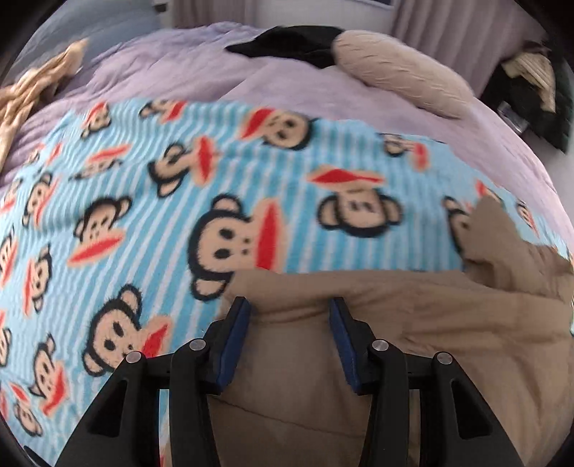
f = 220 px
camera depth of the spot at pixel (162, 189) (centimeters): 17
depth reading for the spot at pixel (121, 151) (centimeters): 19
camera-to-spot at pixel (281, 276) distance (centimeters): 14
